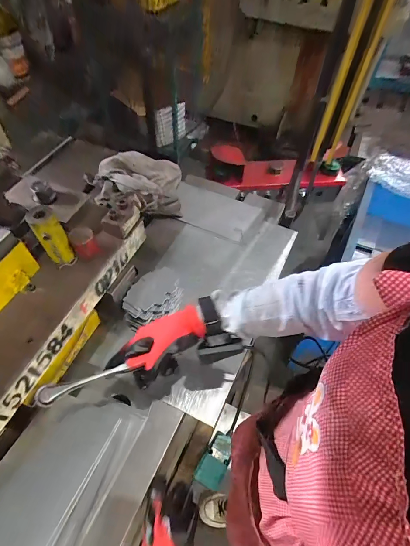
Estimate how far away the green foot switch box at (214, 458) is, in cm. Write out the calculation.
Opposite edges: (229, 433), (203, 487)
Actual span ≈ 22.4 cm
Span in pixels = sqrt((229 - 203)^2 + (487 - 433)^2) = 60 px
Focal length ≈ 300 px
Depth = focal length * actual span / span in pixels = 300 * 22.4 / 60 = 112.0 cm
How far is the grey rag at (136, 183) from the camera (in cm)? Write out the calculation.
Opposite edges: (91, 182), (178, 195)
Actual span ≈ 22.7 cm
Span in pixels = sqrt((178 - 91)^2 + (195 - 182)^2) = 88 px
Depth = focal length * actual span / span in pixels = 300 * 22.7 / 88 = 77.4 cm
